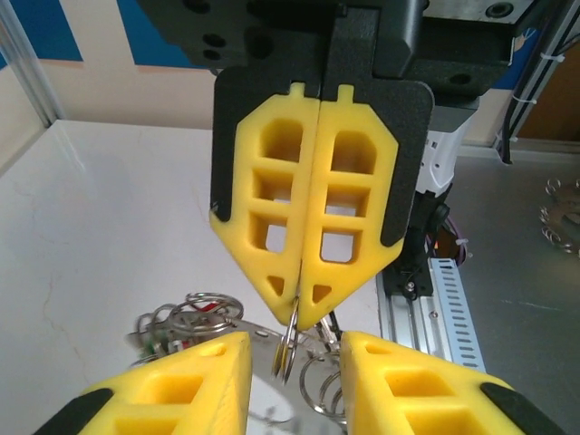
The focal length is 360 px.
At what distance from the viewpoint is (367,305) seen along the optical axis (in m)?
0.511

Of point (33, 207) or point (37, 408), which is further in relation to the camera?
point (33, 207)

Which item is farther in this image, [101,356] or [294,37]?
[101,356]

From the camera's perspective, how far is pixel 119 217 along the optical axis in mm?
618

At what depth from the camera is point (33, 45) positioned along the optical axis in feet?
2.390

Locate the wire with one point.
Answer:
[288,349]

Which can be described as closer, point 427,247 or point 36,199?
point 427,247

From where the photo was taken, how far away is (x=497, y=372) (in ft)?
1.482

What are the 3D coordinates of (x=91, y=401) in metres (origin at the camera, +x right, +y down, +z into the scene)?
(-0.035, 0.033, 0.063)

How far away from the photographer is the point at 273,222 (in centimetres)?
9.6

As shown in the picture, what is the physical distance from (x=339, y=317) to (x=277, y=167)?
44.2 cm

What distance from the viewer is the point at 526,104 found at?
2.288ft

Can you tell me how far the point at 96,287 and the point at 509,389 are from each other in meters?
0.566

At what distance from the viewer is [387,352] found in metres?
0.078

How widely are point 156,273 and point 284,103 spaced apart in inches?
20.22

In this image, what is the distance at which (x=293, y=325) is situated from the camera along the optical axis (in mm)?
97

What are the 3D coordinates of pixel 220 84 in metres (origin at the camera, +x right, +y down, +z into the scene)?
(-0.017, -0.032, 0.085)

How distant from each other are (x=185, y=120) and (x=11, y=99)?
35.1 cm
